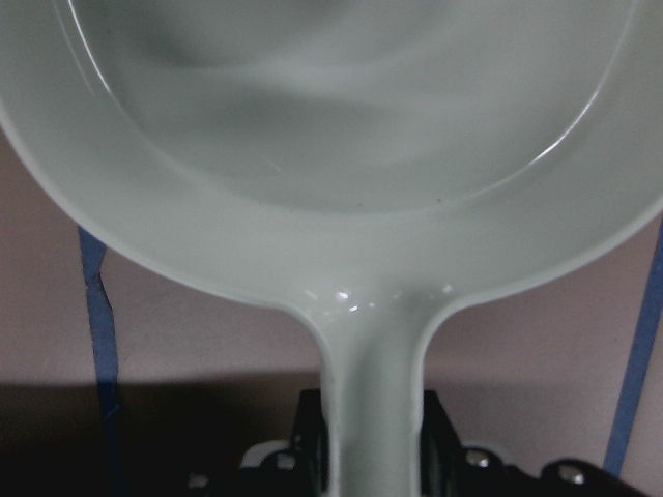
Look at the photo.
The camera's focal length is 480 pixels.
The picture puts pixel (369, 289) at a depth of 15.7 cm.
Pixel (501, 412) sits 22.6 cm from the camera.
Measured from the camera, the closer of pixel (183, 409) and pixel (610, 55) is pixel (610, 55).
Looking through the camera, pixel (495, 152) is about 19.0 cm away.
